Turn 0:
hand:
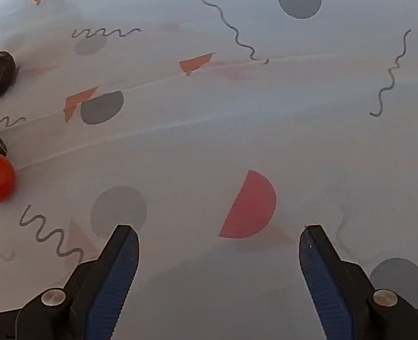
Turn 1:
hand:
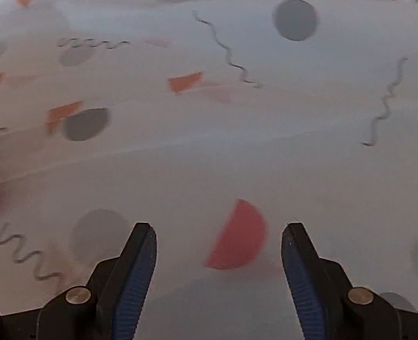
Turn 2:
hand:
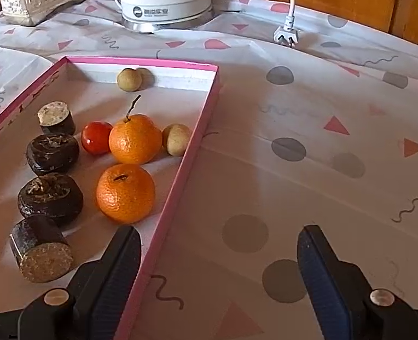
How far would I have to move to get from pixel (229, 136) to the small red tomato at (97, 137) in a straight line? 10.9 centimeters
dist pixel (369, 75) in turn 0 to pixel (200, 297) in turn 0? 16.6 centimeters
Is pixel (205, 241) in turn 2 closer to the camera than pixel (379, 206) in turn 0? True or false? false
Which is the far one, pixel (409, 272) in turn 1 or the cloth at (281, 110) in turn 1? the cloth at (281, 110) in turn 1
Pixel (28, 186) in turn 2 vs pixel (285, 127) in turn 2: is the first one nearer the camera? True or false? true
